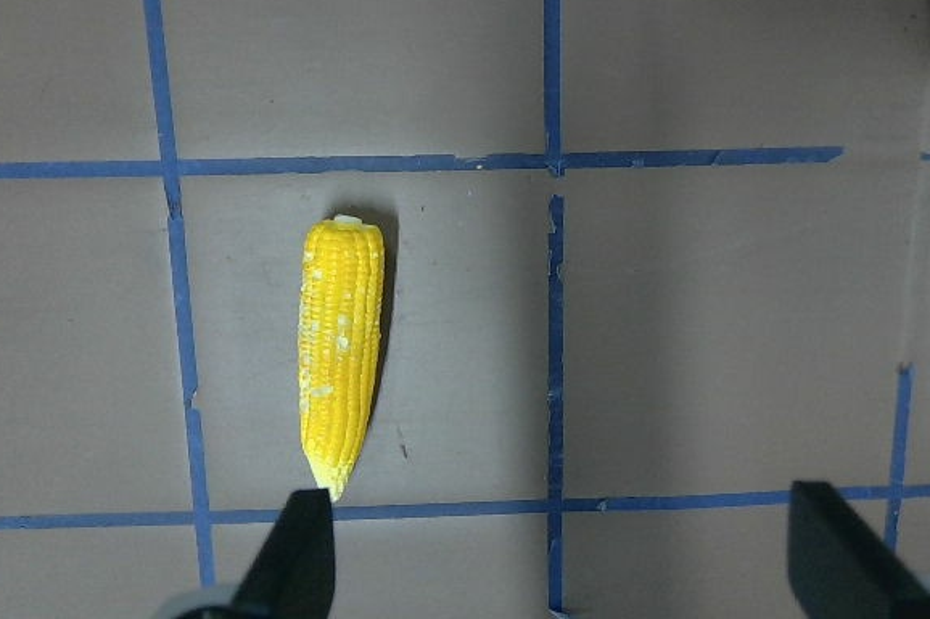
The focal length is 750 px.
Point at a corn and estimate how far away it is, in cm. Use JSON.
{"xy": [343, 250], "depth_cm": 43.0}
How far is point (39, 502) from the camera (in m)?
0.501
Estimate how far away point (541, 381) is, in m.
0.498
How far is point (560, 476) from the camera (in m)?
0.512
